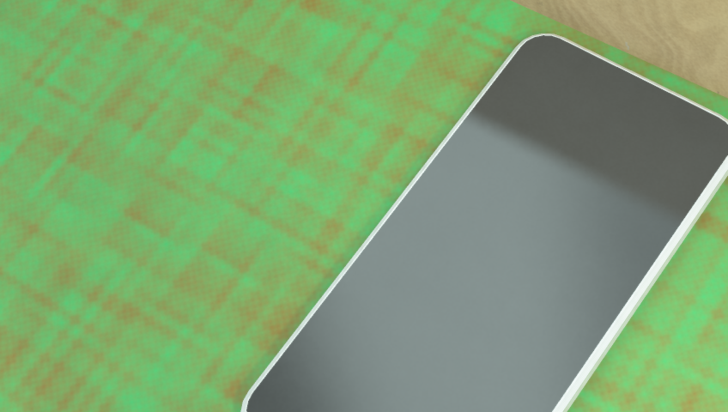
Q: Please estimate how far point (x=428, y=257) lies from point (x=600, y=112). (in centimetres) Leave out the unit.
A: 7.0
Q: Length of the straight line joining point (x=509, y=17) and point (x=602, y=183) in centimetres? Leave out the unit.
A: 7.3
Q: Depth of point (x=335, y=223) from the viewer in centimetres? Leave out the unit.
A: 42.9
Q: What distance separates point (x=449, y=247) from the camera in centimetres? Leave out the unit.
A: 41.1
